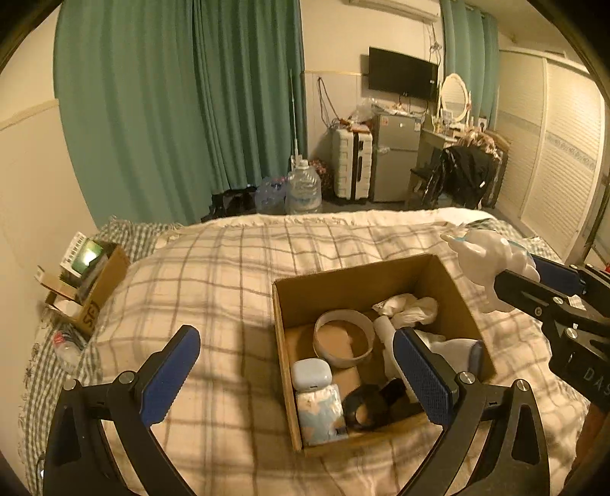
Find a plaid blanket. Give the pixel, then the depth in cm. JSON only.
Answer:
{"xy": [213, 298], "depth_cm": 31.0}

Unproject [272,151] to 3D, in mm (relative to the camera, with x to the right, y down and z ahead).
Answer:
(-224, -1048, 2075)

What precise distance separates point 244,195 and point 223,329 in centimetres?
200.4

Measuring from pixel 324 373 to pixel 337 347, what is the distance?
0.189ft

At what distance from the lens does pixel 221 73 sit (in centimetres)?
153.2

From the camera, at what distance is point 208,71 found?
148.0 centimetres

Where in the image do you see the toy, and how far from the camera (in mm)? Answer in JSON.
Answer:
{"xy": [485, 260], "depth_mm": 109}

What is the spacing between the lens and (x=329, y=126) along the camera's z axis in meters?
1.91

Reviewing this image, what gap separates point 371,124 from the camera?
165.2 cm

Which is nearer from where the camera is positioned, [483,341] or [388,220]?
[483,341]

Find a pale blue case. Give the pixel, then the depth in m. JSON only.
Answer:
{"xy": [310, 376], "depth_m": 0.255}

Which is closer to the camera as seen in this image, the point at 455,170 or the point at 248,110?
the point at 455,170

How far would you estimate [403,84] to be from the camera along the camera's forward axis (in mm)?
1543

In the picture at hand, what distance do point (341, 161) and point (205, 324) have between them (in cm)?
175.7

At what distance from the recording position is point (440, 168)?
1144 mm

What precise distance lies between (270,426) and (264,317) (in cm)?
15.5

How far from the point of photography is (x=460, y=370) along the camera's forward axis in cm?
18.3

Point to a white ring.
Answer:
(342, 338)

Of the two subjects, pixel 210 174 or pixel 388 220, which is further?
pixel 210 174

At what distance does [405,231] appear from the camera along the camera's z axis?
18.51 inches

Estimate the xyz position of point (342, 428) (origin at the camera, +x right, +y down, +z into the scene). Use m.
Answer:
(0.053, 0.193, 0.217)
